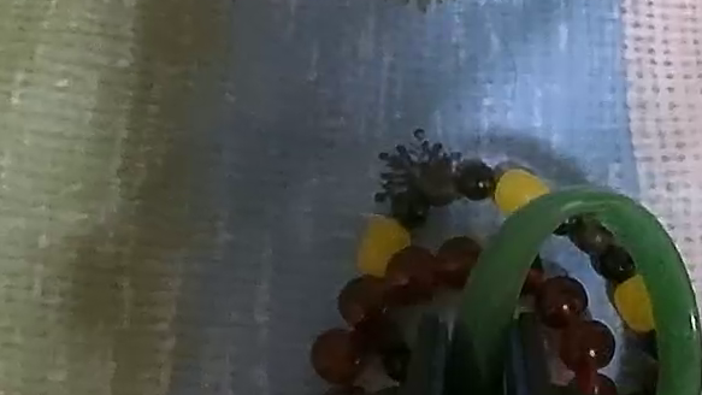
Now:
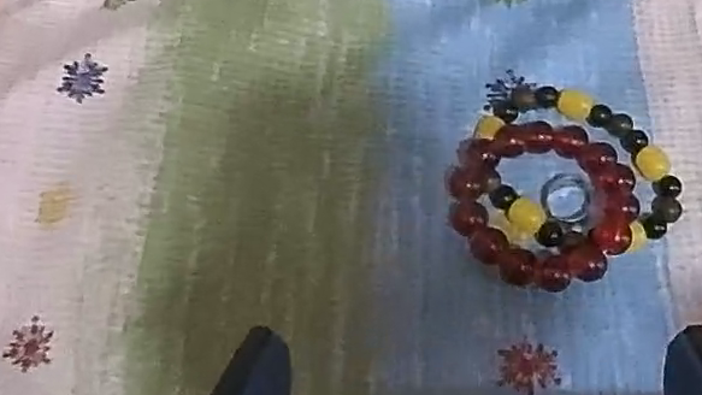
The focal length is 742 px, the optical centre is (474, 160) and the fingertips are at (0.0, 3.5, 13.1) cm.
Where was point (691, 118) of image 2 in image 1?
out of view
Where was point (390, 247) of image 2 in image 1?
out of view
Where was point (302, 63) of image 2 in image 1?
[93, 118]
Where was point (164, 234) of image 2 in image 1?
out of view
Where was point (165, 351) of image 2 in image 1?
out of view
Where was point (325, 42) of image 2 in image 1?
[128, 80]
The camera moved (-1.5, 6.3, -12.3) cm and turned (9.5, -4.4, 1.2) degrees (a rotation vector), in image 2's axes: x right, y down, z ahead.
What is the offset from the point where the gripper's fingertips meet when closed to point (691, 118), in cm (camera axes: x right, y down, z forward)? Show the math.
Same point in image 1: out of view, so can't triangulate
Depth by eye: about 30.5 cm
Right of the camera: about 9.2 cm
Down from the camera: about -1.8 cm
Offset = (right, down, depth) - fingertips = (9.2, -1.8, 30.5) - (0.0, 3.5, 13.1) = (9.2, -5.3, 17.4) cm
Between the fingers? no
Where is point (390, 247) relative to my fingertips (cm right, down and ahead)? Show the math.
Same point in image 1: out of view, so can't triangulate
Depth by eye: about 27.0 cm
Right of the camera = (x - centre x) * depth / focal length = (390 - 474) * 27.0 / 742 = -3.1 cm
Down from the camera = (y - centre y) * depth / focal length = (247 - 160) * 27.0 / 742 = 3.2 cm
Offset = (right, down, depth) - fingertips = (-3.1, 3.2, 27.0) - (0.0, 3.5, 13.1) = (-3.1, -0.3, 13.9) cm
Between the fingers? no
